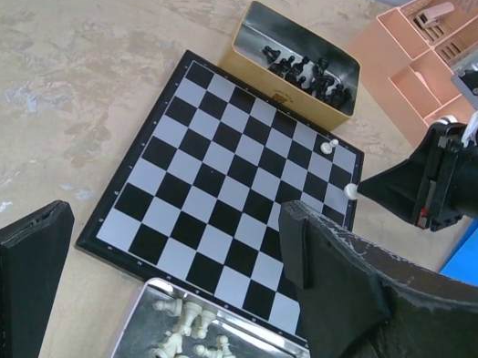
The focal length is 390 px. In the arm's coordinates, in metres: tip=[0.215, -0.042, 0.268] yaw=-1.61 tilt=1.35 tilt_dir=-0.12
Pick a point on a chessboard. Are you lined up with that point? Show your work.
Chessboard: at (225, 158)
Going straight down, the gripper lands at: (95, 296)
Offset right in the picture ≈ 0.126 m
Offset up in the picture ≈ 0.156 m
Picture right, in the arm's axes = (cos(yaw), sin(yaw)) = (cos(-1.61), sin(-1.61)) = (-0.039, -0.999)
Picture up, in the arm's axes = (-sin(yaw), cos(yaw)) = (0.999, -0.039)
Move = offset right × picture right + offset up × picture up = 0.126 × (-0.039, -0.999) + 0.156 × (0.999, -0.039) = (0.151, -0.132) m
Goal = tip + move = (0.215, -0.042) + (0.151, -0.132) = (0.366, -0.174) m
Length of the move = √(0.151² + (-0.132)²) = 0.201 m
Lined up (within 0.02 m)? 0.201 ≥ 0.02, so no
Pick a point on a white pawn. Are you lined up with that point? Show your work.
White pawn: at (327, 146)
Going straight down, the gripper lands at: (95, 296)
Offset right in the picture ≈ 0.272 m
Offset up in the picture ≈ 0.196 m
Picture right, in the arm's axes = (cos(yaw), sin(yaw)) = (cos(-1.61), sin(-1.61)) = (-0.039, -0.999)
Picture up, in the arm's axes = (-sin(yaw), cos(yaw)) = (0.999, -0.039)
Move = offset right × picture right + offset up × picture up = 0.272 × (-0.039, -0.999) + 0.196 × (0.999, -0.039) = (0.185, -0.279) m
Goal = tip + move = (0.215, -0.042) + (0.185, -0.279) = (0.400, -0.321) m
Length of the move = √(0.185² + (-0.279)²) = 0.335 m
Lined up (within 0.02 m)? 0.335 ≥ 0.02, so no
